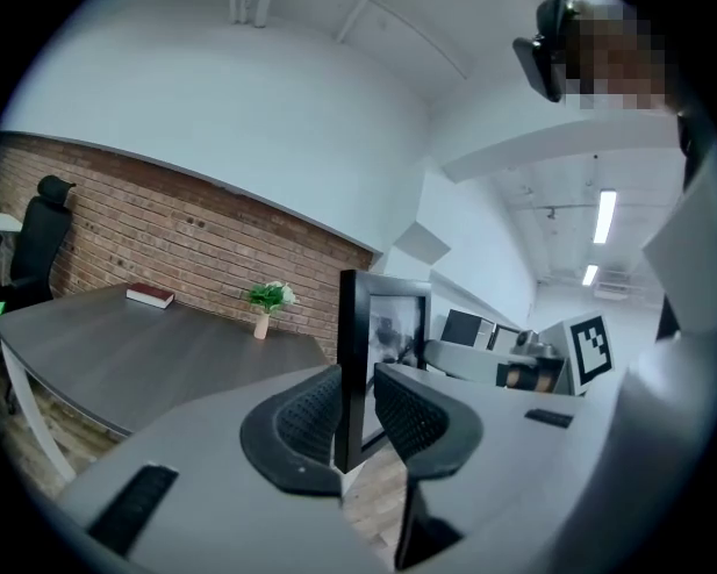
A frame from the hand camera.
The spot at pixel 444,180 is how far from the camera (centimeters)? 107
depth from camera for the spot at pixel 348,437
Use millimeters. 106
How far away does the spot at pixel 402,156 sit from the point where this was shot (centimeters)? 114
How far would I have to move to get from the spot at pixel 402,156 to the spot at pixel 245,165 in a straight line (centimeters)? 109
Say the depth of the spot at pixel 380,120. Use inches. 40
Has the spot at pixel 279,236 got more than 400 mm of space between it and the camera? yes
